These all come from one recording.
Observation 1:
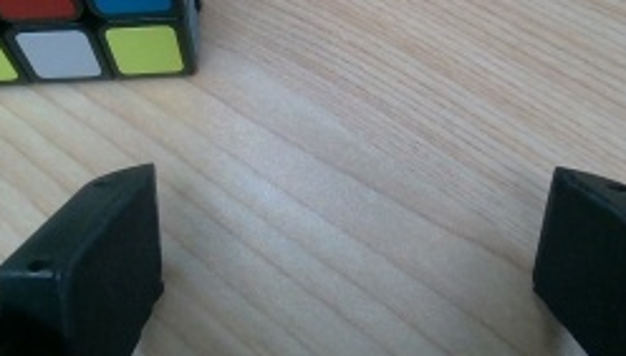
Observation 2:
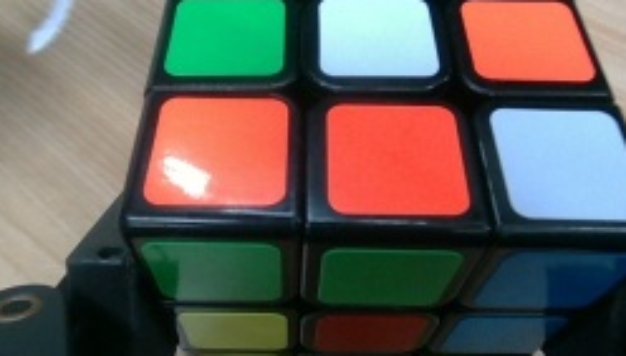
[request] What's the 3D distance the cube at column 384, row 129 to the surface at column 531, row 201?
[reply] About 1.5cm.
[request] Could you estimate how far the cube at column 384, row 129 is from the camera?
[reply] About 5.4cm.
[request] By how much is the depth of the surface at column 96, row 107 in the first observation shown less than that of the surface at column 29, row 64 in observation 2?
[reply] 5.8cm.
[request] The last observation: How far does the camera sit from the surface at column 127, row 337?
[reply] About 6.2cm.
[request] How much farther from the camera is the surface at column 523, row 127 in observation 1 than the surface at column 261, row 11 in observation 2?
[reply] 5.9cm.
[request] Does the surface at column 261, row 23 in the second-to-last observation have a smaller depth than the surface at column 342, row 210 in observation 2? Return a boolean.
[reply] False
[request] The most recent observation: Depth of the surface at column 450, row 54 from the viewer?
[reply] About 6.1cm.
